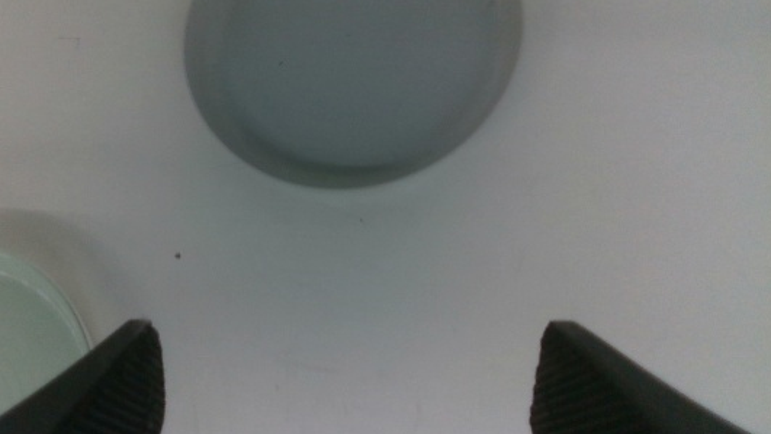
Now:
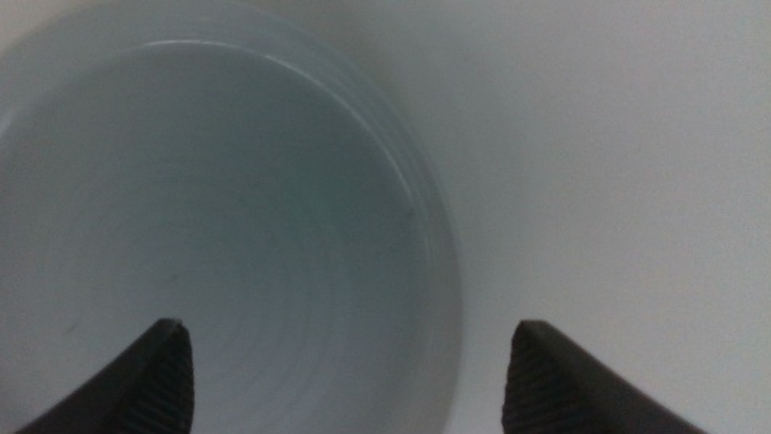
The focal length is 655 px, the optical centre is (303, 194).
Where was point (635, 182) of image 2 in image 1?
[609, 5]
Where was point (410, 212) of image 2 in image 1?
[488, 12]
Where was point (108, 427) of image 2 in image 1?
on the gripper
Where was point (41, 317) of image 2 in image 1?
[259, 64]
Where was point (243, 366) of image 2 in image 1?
[380, 91]
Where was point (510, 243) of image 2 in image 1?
[542, 32]
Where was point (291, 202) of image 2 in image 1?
[420, 7]
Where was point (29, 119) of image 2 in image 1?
out of view
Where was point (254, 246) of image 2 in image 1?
[396, 29]
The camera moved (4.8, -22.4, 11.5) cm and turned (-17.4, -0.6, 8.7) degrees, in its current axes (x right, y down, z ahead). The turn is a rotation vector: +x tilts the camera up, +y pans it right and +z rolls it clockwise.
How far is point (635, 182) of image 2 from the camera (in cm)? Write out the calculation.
Match in image 1: (609, 5)
Lens distortion: small
With the camera's turn undone = (609, 5) rotated by (17.4, 0.6, -8.7) degrees = (615, -297)
Shift in y = -297 - 182 = -479 px
Pixels from centre = -297 - 194 = -491 px
Depth = (focal length × move down - pixels from centre × move ahead) / shift = (655 × (-22.4) - (-491) × 11.5) / (-479) = (-14672 - (-5646.5)) / (-479) = -9025.5 / (-479) = 18.8 cm
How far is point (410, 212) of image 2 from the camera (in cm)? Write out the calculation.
Match in image 1: (488, 12)
Lens distortion: small
With the camera's turn undone = (488, 12) rotated by (17.4, 0.6, -8.7) degrees = (474, -263)
Shift in y = -263 - 212 = -475 px
Pixels from centre = -263 - 194 = -457 px
Depth = (focal length × move down - pixels from centre × move ahead) / shift = (655 × (-22.4) - (-457) × 11.5) / (-475) = (-14672 - (-5255.5)) / (-475) = -9416.5 / (-475) = 19.8 cm
